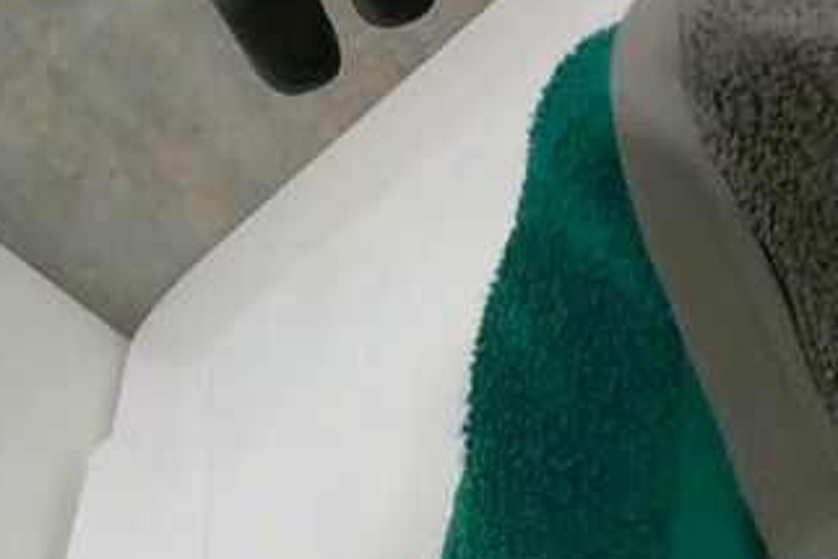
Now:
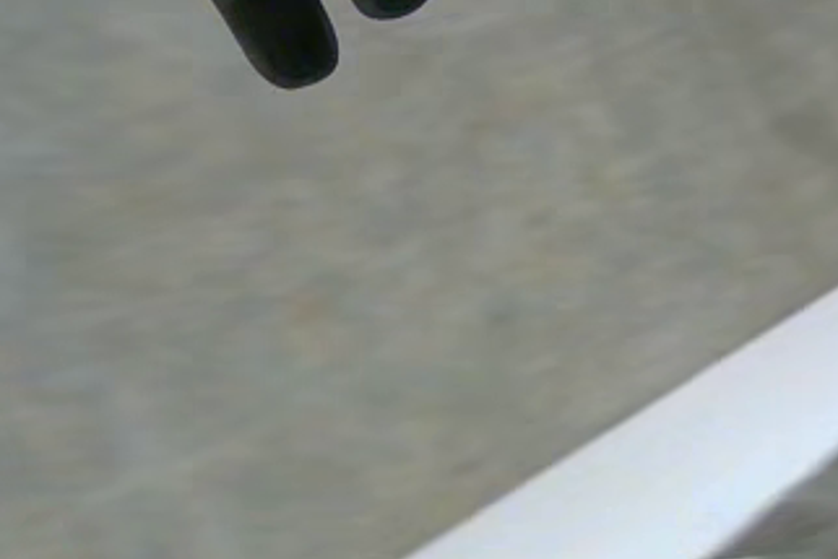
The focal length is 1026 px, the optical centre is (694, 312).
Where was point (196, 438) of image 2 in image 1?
out of view
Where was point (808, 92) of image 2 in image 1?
out of view
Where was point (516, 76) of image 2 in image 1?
out of view
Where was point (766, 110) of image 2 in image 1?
out of view
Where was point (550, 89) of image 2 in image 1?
out of view
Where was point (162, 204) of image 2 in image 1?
out of view
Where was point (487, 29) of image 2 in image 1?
out of view
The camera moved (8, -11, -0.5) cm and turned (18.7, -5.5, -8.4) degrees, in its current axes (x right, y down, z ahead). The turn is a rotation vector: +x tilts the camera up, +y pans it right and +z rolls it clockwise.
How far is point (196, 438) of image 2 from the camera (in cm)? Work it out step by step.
In image 1: out of view, so can't triangulate
Depth ~ 60.9 cm
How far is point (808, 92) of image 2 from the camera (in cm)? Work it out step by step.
In image 1: out of view, so can't triangulate
Depth ~ 68.9 cm
